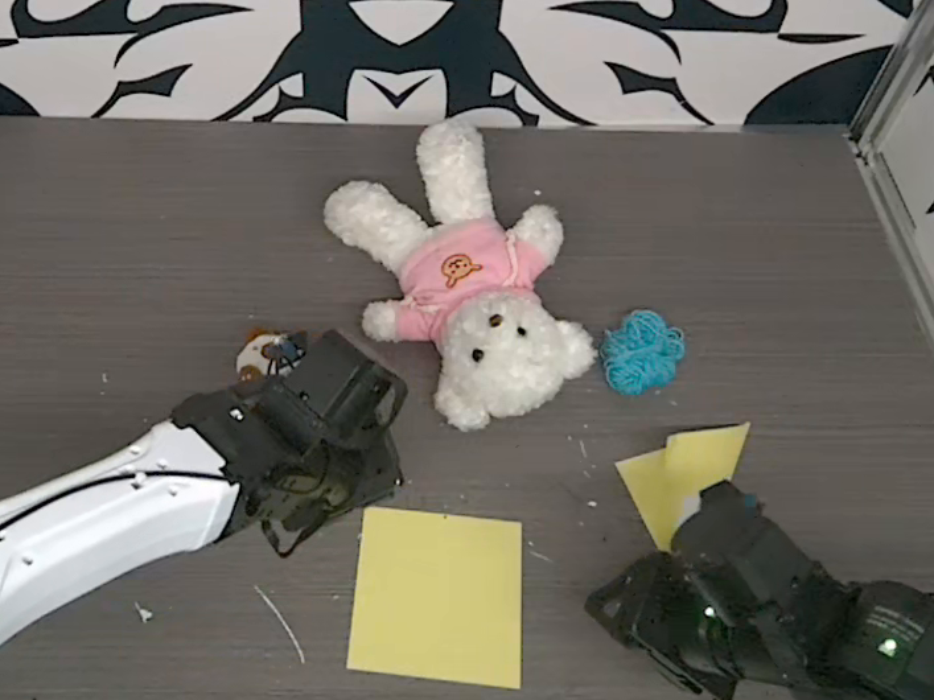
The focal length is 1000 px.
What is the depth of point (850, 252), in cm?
115.9
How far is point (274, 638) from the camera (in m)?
0.857
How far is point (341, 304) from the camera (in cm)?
106.4
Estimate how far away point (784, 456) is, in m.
0.958
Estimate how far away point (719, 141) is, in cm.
125.9
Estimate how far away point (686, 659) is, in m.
0.692
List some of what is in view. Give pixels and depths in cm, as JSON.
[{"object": "teal yarn bundle", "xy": [642, 357], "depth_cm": 100.0}]
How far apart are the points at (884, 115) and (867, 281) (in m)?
0.241
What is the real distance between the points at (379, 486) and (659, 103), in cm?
70.7
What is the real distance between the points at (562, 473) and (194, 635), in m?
0.367
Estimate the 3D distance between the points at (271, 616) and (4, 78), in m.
0.705
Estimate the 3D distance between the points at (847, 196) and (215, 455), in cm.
92.9
